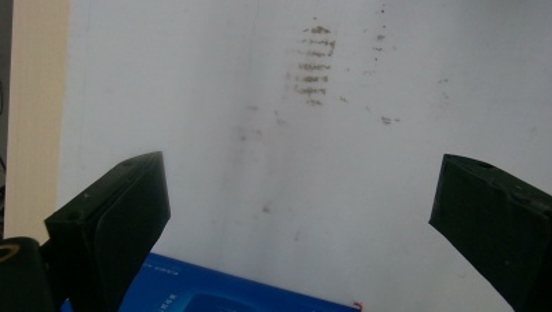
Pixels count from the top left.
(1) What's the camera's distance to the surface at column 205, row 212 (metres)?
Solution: 0.313 m
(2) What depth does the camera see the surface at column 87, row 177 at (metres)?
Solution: 0.331 m
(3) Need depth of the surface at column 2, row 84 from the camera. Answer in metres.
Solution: 1.122 m
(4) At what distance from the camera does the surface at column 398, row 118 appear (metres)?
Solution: 0.274 m
